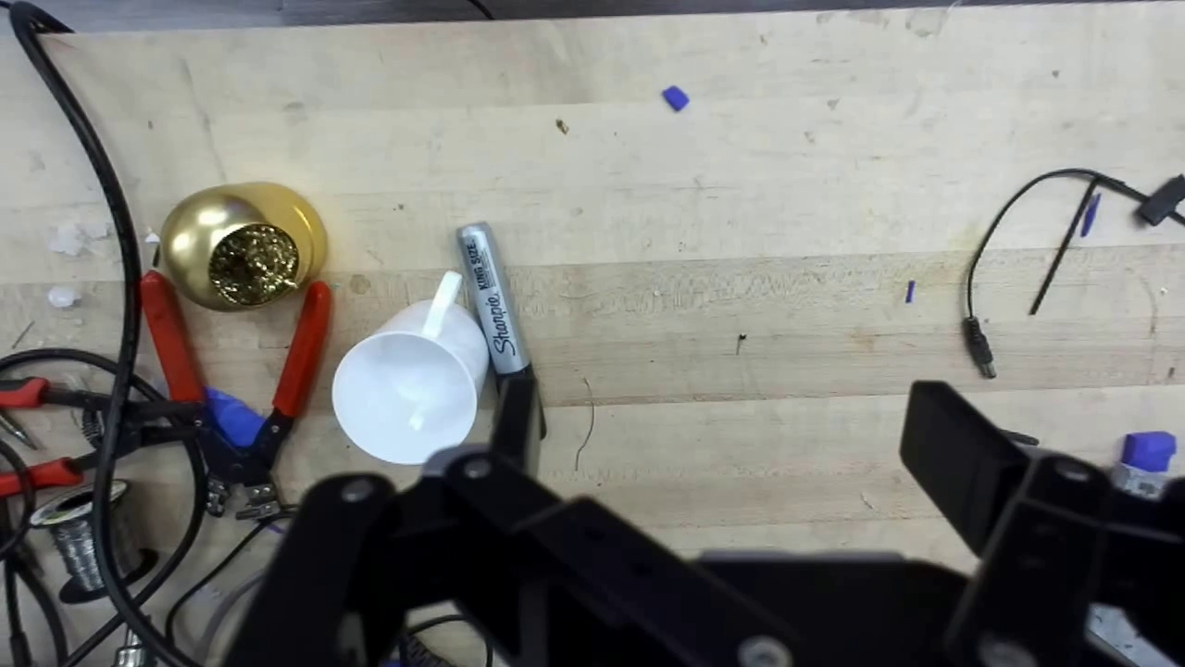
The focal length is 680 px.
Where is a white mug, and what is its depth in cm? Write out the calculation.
Pixel: (407, 397)
Opposite edges: (351, 439), (482, 335)
Apparent size = sqrt((482 - 351)**2 + (439 - 335)**2) = 167 px
Real size ~ 9.0 cm
Depth = focal length * real size / apparent size = 680 * 9.0 / 167 = 36.6 cm
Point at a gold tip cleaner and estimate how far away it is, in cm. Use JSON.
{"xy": [245, 245], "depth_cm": 34.6}
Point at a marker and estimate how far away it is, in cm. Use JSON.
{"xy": [492, 301], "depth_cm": 39.4}
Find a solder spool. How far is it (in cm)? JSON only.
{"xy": [79, 537], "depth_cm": 40.8}
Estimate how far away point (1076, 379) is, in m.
0.439
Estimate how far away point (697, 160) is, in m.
0.394
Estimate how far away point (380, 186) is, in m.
0.394
